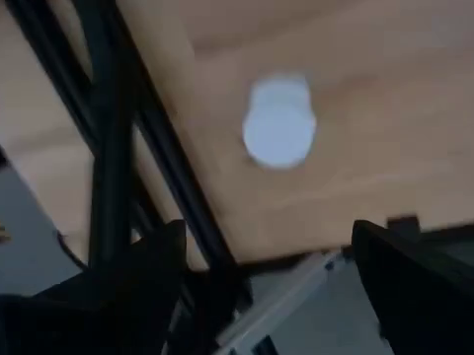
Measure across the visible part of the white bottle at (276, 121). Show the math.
Real size ≈ 4.0 cm
Opposite edges: (244, 121), (315, 121)
Apparent size = 315 − 244 = 71 px
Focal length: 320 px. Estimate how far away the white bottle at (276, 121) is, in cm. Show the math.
Depth = focal length × real size ÷ apparent size = 320 × 4.0 ÷ 71 = 18.0 cm
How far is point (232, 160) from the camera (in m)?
0.286
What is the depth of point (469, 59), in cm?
22.0
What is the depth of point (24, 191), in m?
0.348
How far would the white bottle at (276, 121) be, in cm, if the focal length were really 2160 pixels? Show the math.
Depth = focal length × real size ÷ apparent size = 2160 × 4.0 ÷ 71 = 121.7 cm
